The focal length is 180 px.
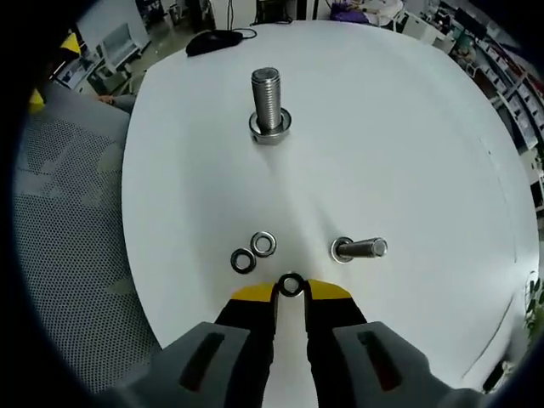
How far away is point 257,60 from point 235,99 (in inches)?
3.75

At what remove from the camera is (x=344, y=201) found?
0.14 metres

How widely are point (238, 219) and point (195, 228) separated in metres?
0.04

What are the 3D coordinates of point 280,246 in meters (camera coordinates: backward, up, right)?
(-0.131, -0.032, -0.002)

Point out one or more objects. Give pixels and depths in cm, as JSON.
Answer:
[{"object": "table", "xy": [408, 127], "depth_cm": 16.5}, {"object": "big upright stud", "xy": [267, 100], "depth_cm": 11.2}]

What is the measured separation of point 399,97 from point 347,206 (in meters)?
0.19

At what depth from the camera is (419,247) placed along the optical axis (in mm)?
127

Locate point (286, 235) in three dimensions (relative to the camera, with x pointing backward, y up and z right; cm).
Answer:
(-13.3, -2.4, 0.2)

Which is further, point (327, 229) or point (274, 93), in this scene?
point (327, 229)

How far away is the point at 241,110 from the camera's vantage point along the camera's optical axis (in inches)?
6.65

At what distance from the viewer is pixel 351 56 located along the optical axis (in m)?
0.21

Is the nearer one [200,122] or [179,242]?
[179,242]

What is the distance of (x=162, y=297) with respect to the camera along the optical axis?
0.385ft

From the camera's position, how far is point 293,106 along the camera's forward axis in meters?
0.17

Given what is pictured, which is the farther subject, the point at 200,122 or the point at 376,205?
the point at 200,122

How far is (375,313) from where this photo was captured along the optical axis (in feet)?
0.37

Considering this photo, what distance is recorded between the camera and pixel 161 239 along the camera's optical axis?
0.434 ft

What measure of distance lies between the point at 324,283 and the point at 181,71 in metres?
0.35
